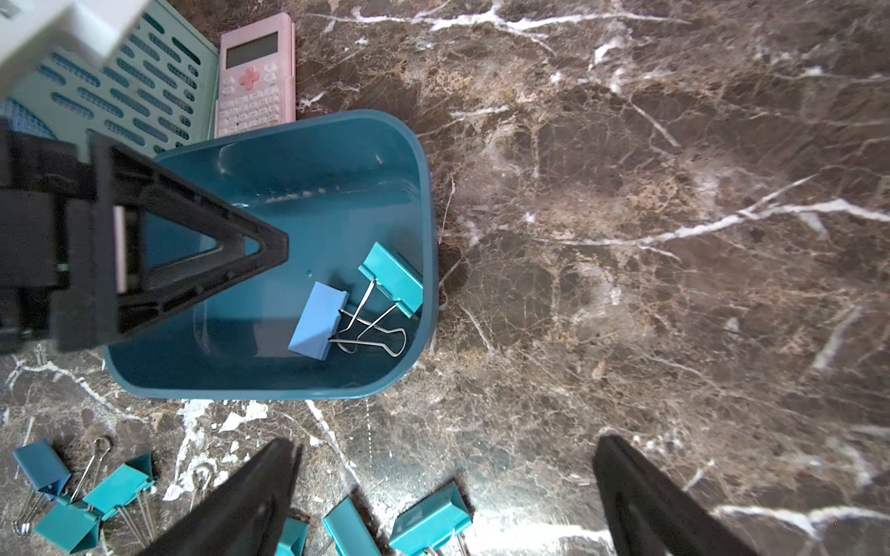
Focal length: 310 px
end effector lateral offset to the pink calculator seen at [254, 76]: 180 mm left
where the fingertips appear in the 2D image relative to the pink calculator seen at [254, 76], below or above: below
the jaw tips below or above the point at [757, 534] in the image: above
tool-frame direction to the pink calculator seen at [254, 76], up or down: up
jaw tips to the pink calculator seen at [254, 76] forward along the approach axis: 281 mm
